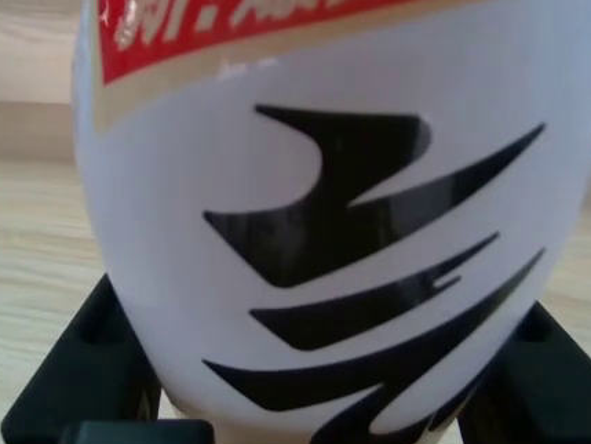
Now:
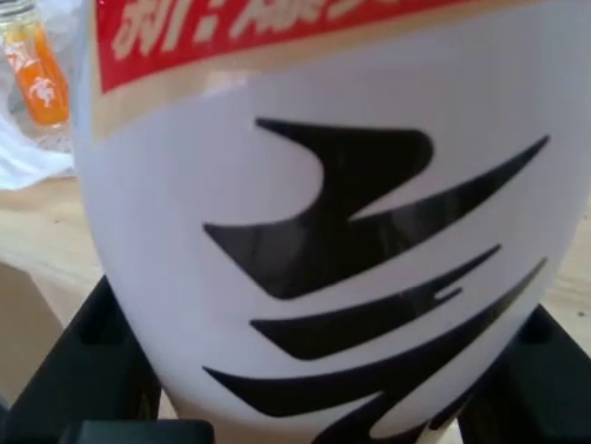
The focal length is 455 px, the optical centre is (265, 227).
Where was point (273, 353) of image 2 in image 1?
moved
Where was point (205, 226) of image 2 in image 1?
moved
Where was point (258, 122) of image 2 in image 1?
moved
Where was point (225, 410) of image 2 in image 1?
moved
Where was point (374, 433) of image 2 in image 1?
on the gripper
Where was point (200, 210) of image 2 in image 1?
moved
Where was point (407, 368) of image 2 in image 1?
on the gripper
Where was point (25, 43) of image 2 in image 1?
out of view
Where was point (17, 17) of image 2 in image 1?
out of view
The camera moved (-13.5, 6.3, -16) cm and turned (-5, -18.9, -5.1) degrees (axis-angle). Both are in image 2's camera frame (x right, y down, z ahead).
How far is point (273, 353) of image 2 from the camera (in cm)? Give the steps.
Same point in image 1: it moved, so can't triangulate
Depth by eye ≈ 6.3 cm
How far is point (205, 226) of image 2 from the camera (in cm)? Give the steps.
Same point in image 1: it moved, so can't triangulate
Depth by eye ≈ 5.5 cm
